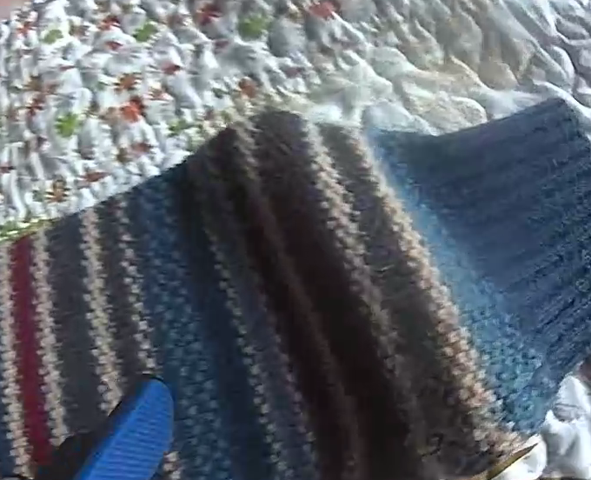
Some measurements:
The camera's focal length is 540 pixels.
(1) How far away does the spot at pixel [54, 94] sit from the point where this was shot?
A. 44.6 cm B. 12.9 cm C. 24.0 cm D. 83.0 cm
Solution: C
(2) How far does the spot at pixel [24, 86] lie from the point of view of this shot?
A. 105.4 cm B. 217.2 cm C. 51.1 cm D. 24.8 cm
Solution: D
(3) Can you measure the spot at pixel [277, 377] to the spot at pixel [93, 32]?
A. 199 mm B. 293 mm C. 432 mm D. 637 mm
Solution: A
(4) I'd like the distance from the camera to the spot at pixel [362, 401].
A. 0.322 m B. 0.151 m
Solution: B
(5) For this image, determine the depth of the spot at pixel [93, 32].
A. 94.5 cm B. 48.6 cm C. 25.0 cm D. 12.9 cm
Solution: C
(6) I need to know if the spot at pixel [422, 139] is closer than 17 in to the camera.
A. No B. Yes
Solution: B
